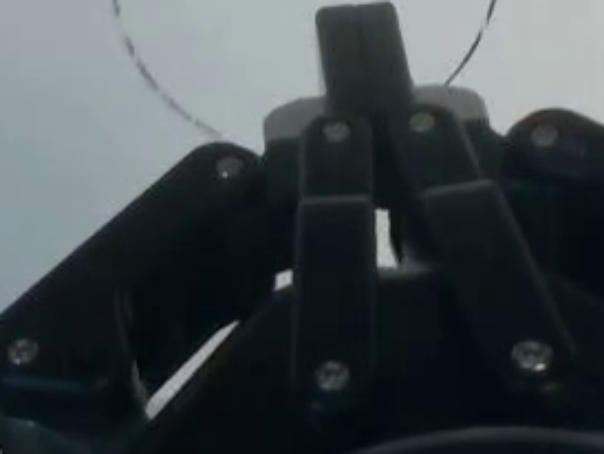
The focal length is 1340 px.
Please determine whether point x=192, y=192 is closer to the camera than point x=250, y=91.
yes

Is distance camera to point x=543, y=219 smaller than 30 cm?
yes

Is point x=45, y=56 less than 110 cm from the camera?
yes

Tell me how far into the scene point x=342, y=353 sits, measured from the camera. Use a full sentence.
Point x=342, y=353 lies at roughly 13.8 cm from the camera.

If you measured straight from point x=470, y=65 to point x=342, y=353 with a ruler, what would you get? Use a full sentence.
In the real scene, point x=470, y=65 and point x=342, y=353 are separated by 36.2 cm, point to point.

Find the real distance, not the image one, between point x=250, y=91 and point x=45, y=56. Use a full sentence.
In the real scene, point x=250, y=91 and point x=45, y=56 are separated by 7.5 cm, point to point.

